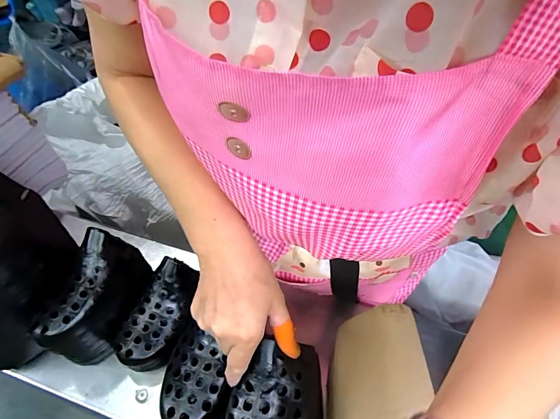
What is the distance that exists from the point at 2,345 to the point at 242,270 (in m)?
0.35

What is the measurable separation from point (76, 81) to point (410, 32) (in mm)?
1684

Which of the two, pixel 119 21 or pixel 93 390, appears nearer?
pixel 119 21

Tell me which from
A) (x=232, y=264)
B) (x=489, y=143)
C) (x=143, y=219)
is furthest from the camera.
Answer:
(x=143, y=219)

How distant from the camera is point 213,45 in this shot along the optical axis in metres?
0.19

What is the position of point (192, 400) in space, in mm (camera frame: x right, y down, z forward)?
(-88, 193, 354)

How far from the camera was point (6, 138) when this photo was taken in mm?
556

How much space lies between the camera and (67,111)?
0.87 metres

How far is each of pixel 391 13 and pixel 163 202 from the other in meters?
0.81

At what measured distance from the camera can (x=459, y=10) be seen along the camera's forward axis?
0.451 feet

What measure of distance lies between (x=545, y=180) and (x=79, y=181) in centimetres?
91.3

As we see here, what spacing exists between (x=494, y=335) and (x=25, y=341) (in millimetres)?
515

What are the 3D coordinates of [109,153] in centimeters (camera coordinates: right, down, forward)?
(-42.9, -14.2, 88.9)

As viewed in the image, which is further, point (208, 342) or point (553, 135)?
point (208, 342)

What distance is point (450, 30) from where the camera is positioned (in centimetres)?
14.2

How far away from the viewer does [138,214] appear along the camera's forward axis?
912 millimetres

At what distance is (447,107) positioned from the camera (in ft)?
0.52

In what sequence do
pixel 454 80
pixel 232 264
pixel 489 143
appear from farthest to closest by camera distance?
pixel 232 264, pixel 489 143, pixel 454 80

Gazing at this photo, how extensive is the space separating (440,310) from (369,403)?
20.22 inches

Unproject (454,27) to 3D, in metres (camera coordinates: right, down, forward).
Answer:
(0.071, -0.075, 0.141)

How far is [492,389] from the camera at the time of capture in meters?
0.22

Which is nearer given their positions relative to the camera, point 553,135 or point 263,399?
point 553,135

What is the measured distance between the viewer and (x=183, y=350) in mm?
389
